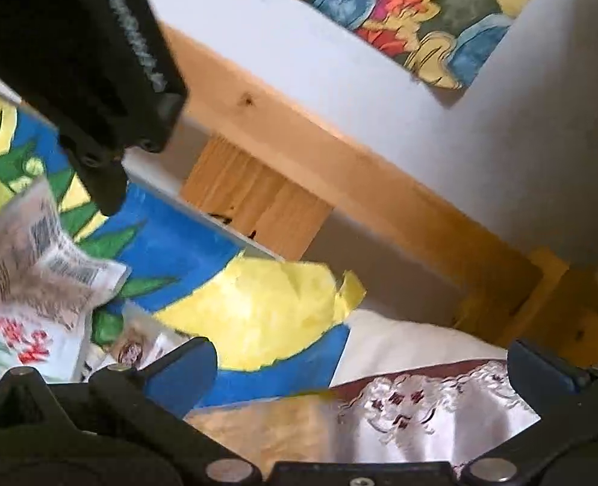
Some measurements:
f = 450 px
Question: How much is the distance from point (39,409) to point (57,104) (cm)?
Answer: It comes to 7.5 centimeters.

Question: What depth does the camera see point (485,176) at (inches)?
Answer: Somewhere near 16.9 inches.

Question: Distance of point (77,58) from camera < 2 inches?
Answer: no

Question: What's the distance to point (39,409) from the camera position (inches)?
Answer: Point (39,409) sits about 2.7 inches away.

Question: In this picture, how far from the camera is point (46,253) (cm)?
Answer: Around 24.3 centimeters.

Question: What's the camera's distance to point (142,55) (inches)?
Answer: 3.9 inches or so.

